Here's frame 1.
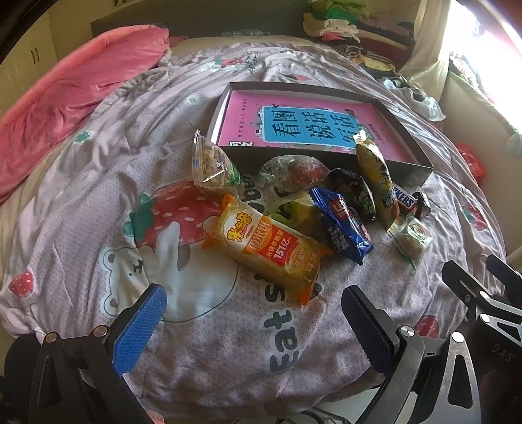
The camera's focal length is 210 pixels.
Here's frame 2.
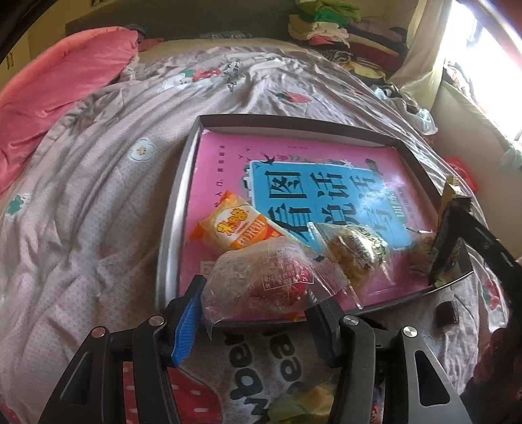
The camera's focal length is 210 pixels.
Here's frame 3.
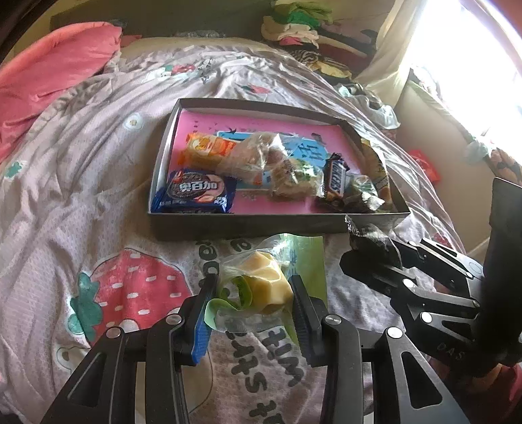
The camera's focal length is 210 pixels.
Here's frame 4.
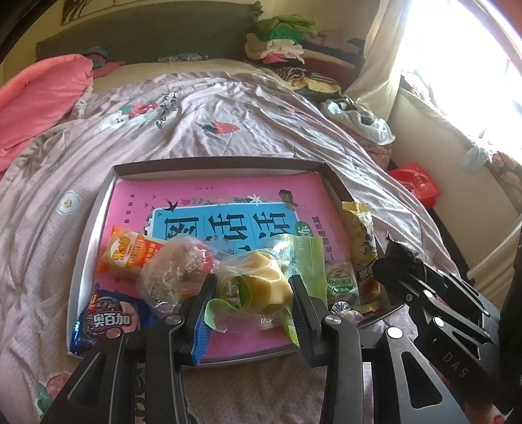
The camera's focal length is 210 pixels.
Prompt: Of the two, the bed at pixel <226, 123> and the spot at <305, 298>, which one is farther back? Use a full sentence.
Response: Of the bed at pixel <226, 123> and the spot at <305, 298>, the one farther from the camera is the bed at pixel <226, 123>.

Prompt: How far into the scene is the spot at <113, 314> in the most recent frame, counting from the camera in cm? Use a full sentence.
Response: The estimated depth of the spot at <113, 314> in the most recent frame from the camera is 11.3 cm.

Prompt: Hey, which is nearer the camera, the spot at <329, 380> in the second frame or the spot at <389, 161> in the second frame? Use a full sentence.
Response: In the depth comparison of the spot at <329, 380> in the second frame and the spot at <389, 161> in the second frame, the closer one is the spot at <329, 380> in the second frame.

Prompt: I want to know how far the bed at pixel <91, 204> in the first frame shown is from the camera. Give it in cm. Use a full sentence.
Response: In camera coordinates, the bed at pixel <91, 204> in the first frame shown has a depth of 18.1 cm.

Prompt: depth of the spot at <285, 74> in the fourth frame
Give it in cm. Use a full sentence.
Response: Seen from the camera, the spot at <285, 74> in the fourth frame lies at a depth of 124.0 cm.

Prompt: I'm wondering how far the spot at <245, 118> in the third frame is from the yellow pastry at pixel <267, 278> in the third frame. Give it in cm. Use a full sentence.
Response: Between the yellow pastry at pixel <267, 278> in the third frame and the spot at <245, 118> in the third frame, the distance is 28.7 cm.

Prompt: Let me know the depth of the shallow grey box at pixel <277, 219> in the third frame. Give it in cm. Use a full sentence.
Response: In camera coordinates, the shallow grey box at pixel <277, 219> in the third frame has a depth of 17.7 cm.

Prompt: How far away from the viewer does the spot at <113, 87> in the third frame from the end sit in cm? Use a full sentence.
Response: The spot at <113, 87> in the third frame from the end lies at roughly 30.4 cm from the camera.

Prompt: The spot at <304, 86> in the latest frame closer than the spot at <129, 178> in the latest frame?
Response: No.

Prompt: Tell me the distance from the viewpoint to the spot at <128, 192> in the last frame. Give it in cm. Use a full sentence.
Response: The camera depth at the spot at <128, 192> in the last frame is 22.3 cm.

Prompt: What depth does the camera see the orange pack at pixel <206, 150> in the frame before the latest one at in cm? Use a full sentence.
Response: Measured from the camera, the orange pack at pixel <206, 150> in the frame before the latest one is 21.2 cm away.

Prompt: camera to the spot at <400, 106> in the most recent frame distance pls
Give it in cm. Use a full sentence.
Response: Looking through the camera, the spot at <400, 106> in the most recent frame is about 125.7 cm away.

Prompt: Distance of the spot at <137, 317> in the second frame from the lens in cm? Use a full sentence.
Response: The spot at <137, 317> in the second frame sits 11.2 cm from the camera.

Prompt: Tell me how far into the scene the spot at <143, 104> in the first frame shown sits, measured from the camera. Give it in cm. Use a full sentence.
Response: The spot at <143, 104> in the first frame shown has a depth from the camera of 33.5 cm.

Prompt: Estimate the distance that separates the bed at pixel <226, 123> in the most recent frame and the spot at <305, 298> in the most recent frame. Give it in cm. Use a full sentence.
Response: The vector from the bed at pixel <226, 123> in the most recent frame to the spot at <305, 298> in the most recent frame has a length of 41.1 cm.

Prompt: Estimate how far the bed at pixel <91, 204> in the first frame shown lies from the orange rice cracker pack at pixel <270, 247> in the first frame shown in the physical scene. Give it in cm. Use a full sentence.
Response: The orange rice cracker pack at pixel <270, 247> in the first frame shown and the bed at pixel <91, 204> in the first frame shown sit about 20.6 cm from each other.

